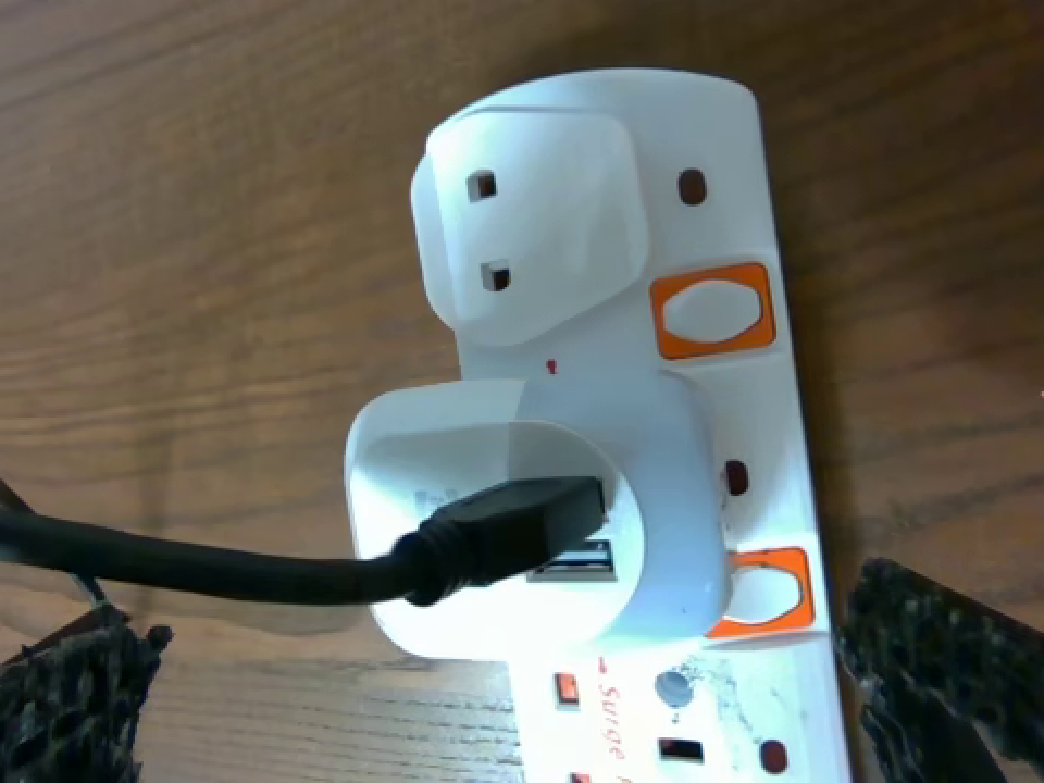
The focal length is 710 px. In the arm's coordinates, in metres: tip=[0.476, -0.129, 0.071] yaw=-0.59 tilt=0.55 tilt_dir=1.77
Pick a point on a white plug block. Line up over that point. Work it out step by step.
White plug block: pixel (542, 229)
Spot straight below the gripper: (518, 596)
Gap right in the picture ≈ -0.005 m (measured parallel to the ground, though from here the point appears right of the landing spot)
Gap up in the picture ≈ 0.064 m
Picture right, in the arm's axes = (cos(yaw), sin(yaw)) = (cos(-0.59), sin(-0.59)) = (0.831, -0.556)
Picture up, in the arm's axes = (-sin(yaw), cos(yaw)) = (0.556, 0.831)
Move = gap right × picture right + gap up × picture up = -0.005 × (0.831, -0.556) + 0.064 × (0.556, 0.831) = (0.031, 0.056) m
New position = tip + move = (0.476, -0.129) + (0.031, 0.056) = (0.507, -0.073) m
Length of the move = √(0.031² + 0.056²) = 0.064 m
Lined up to begin with (within 0.02 m)? 0.064 ≥ 0.02, so no
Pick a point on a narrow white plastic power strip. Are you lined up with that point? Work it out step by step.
Narrow white plastic power strip: pixel (712, 707)
Spot straight below the gripper: (518, 596)
Gap right in the picture ≈ 0.027 m
Gap up in the picture ≈ -0.030 m
Picture right, in the arm's axes = (cos(yaw), sin(yaw)) = (cos(-0.59), sin(-0.59)) = (0.831, -0.556)
Picture up, in the arm's axes = (-sin(yaw), cos(yaw)) = (0.556, 0.831)
Move = gap right × picture right + gap up × picture up = 0.027 × (0.831, -0.556) + (-0.030) × (0.556, 0.831) = (0.006, -0.040) m
New position = tip + move = (0.476, -0.129) + (0.006, -0.040) = (0.482, -0.169) m
Length of the move = √(0.006² + (-0.040)²) = 0.040 m
Lined up (within 0.02 m)? 0.040 ≥ 0.02, so no
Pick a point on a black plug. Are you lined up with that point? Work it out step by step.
Black plug: pixel (512, 525)
Spot straight below the gripper: (518, 596)
Gap right in the picture ≈ 0.009 m
Gap up in the picture ≈ 0.019 m
Picture right, in the arm's axes = (cos(yaw), sin(yaw)) = (cos(-0.59), sin(-0.59)) = (0.831, -0.556)
Picture up, in the arm's axes = (-sin(yaw), cos(yaw)) = (0.556, 0.831)
Move = gap right × picture right + gap up × picture up = 0.009 × (0.831, -0.556) + 0.019 × (0.556, 0.831) = (0.018, 0.011) m
New position = tip + move = (0.476, -0.129) + (0.018, 0.011) = (0.494, -0.118) m
Length of the move = √(0.018² + 0.011²) = 0.021 m
Lined up (within 0.02 m)? 0.021 ≥ 0.02, so no
